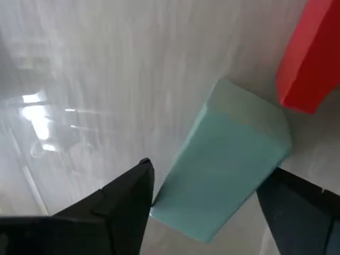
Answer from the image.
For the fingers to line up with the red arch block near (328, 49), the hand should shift 2.3 centimeters right.
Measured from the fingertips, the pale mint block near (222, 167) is 3.3 centimeters away.
